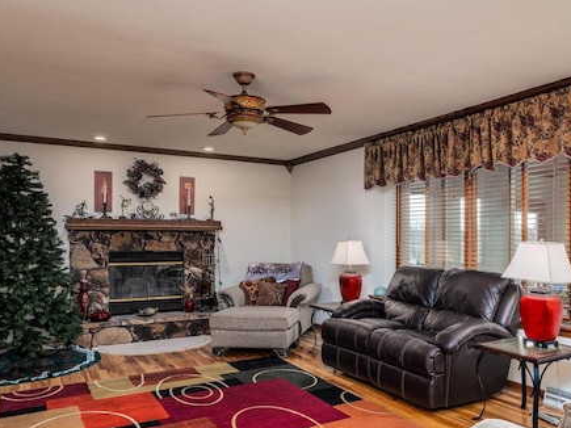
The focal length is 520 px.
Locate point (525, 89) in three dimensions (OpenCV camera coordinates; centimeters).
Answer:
(189, -98, 395)

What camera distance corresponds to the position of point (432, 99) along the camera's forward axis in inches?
169

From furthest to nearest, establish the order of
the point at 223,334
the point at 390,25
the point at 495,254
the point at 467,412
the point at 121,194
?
the point at 121,194, the point at 223,334, the point at 495,254, the point at 467,412, the point at 390,25

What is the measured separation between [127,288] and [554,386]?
5181 mm

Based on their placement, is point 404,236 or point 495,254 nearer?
point 495,254

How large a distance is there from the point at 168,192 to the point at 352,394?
402 cm

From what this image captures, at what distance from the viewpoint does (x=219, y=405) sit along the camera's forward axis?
3866 mm

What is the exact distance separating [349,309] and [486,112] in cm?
215

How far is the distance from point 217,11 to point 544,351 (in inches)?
108

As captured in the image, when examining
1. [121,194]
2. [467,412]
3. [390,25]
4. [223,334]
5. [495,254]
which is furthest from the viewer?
[121,194]

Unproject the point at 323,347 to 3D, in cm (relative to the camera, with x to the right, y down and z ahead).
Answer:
(36, 126, 482)

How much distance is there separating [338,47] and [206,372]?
3179 mm

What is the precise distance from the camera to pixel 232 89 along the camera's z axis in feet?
13.7

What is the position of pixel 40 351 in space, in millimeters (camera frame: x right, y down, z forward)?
(-2549, 1440, 5588)

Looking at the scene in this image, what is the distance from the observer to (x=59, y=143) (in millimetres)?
6463

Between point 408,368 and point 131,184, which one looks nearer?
point 408,368

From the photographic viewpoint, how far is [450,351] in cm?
350

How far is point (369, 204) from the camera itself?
6.03m

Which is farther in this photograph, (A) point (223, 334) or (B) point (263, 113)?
(A) point (223, 334)

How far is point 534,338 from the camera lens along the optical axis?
3177mm

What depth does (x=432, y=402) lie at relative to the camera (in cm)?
353

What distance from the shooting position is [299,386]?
429cm

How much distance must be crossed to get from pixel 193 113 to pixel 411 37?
7.33ft
